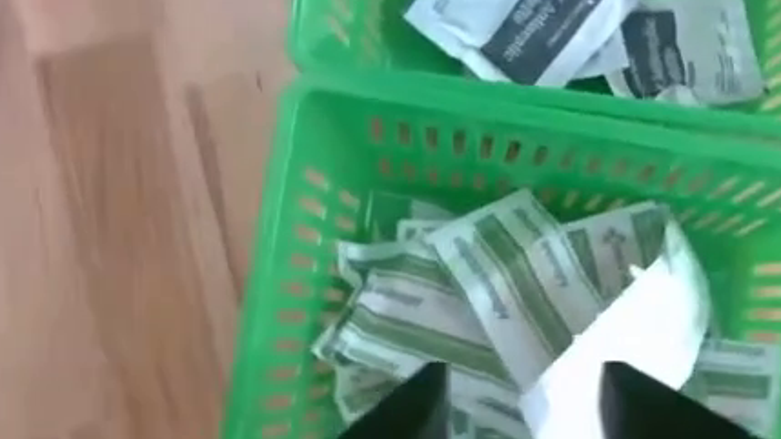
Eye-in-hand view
Side to side, the width of the green-and-white strip packet at (505, 246) is about 0.030 m.
The green-and-white strip packet at (505, 246) sits 0.157 m from the camera.
